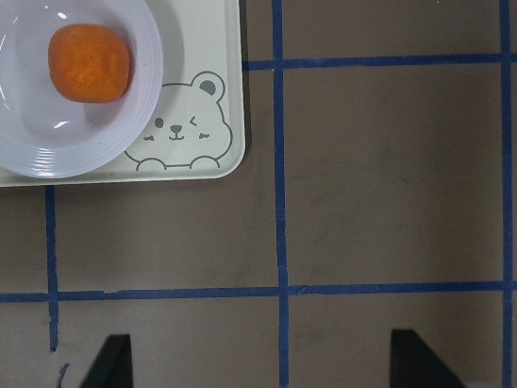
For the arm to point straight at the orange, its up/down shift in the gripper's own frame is 146 millimeters up.
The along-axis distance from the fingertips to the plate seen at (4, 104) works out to 313 millimeters.
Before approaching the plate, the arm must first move 245 millimeters left and 108 millimeters up.
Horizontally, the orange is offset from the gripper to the left.
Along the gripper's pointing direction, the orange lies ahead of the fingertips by 250 millimeters.
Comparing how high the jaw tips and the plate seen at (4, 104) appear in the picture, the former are lower.
